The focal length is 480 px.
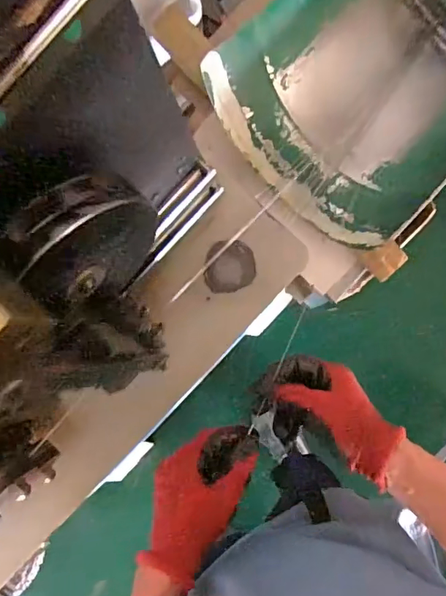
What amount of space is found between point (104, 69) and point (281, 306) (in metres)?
0.803

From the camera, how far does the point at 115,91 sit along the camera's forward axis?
0.515 meters

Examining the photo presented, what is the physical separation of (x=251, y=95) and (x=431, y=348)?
2.955 ft

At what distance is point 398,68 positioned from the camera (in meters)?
0.766

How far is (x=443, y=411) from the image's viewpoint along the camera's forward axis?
1281 millimetres

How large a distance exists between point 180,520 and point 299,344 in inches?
39.60

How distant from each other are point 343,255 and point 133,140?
1.203 ft

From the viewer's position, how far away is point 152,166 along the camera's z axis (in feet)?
1.812

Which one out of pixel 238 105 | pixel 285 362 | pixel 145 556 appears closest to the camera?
pixel 145 556

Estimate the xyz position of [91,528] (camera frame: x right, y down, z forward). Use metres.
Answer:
(-0.377, 0.673, 1.370)

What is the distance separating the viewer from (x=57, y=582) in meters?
1.303

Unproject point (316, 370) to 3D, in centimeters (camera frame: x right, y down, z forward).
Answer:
(9.1, 7.0, 44.9)

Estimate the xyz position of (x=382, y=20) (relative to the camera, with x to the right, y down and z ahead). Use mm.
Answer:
(238, -399, 745)

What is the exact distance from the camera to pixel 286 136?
29.24 inches

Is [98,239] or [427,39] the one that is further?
[427,39]

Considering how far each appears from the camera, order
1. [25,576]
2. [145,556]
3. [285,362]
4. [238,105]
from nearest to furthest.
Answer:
1. [145,556]
2. [285,362]
3. [238,105]
4. [25,576]

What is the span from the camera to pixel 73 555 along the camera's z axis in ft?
4.383

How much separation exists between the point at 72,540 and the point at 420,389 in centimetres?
108.8

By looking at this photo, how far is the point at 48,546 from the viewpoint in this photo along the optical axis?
50.78 inches

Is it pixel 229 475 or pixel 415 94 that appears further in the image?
pixel 415 94

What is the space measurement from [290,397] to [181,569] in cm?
18.0

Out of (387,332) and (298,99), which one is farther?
(387,332)

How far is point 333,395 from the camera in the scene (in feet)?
1.444
